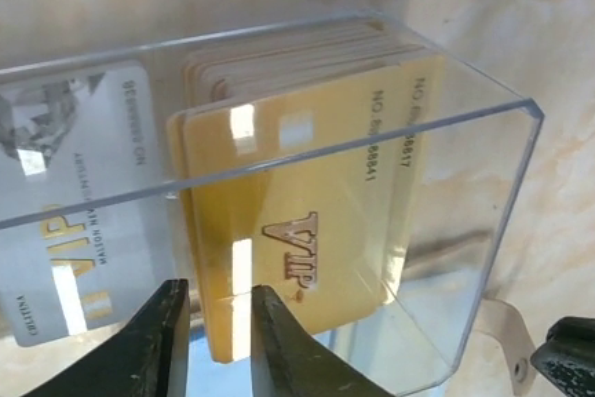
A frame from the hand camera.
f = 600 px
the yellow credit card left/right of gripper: right
